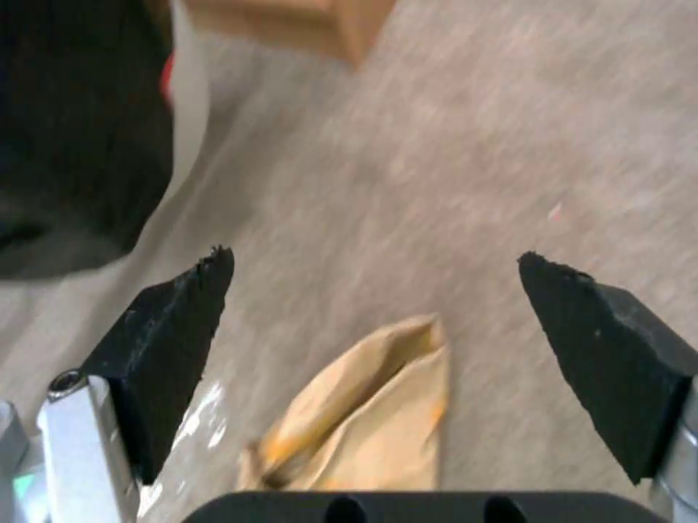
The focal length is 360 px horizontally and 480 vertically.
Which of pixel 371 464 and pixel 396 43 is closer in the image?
pixel 371 464

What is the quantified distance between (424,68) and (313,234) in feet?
0.698

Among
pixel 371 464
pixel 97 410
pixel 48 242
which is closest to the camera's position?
pixel 97 410

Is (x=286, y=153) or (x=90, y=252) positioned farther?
(x=286, y=153)

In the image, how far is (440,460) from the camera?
0.906ft

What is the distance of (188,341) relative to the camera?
0.311 feet

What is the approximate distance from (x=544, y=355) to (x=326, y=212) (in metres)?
0.238

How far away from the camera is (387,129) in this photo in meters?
0.419

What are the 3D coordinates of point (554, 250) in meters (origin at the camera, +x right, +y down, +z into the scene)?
(0.181, -0.007, 0.310)

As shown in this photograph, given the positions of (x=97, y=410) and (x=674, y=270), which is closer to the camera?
(x=97, y=410)

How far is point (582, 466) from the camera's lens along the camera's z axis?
0.249m

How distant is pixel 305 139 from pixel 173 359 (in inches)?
15.35

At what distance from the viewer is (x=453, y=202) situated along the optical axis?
35.7 cm

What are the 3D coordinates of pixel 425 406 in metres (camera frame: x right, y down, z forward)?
(0.056, 0.080, 0.260)

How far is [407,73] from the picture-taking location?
0.446 m

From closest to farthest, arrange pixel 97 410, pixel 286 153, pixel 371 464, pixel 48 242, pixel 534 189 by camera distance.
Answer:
pixel 97 410, pixel 48 242, pixel 371 464, pixel 534 189, pixel 286 153

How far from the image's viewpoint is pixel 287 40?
0.534 m

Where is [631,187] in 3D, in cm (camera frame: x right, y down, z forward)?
(25.2, -5.0, 31.3)

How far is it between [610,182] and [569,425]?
174mm

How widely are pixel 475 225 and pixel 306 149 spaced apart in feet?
0.720

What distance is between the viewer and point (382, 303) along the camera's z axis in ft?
1.115

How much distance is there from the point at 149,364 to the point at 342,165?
0.357 meters

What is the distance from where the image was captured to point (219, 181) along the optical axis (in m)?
0.470
